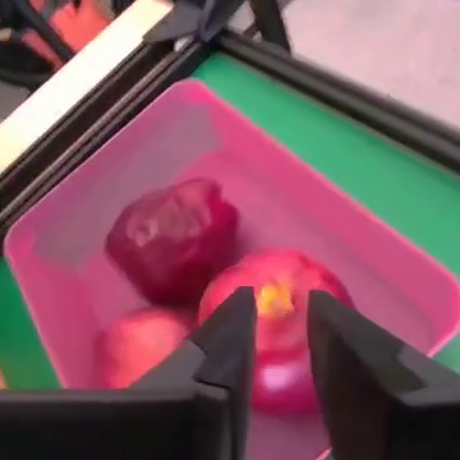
What lateral and vertical jog brings the TCP onto the line toward the red apple at 143,337? (in centimetres) Format: JSON Use signs: + is left and up.
Answer:
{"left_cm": 6.7, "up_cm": -7.7}
Along the gripper's pointing direction, how far is the fingertip plane from the red apple at 143,337? (in centimetres) Format: JSON
Answer:
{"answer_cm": 9.5}
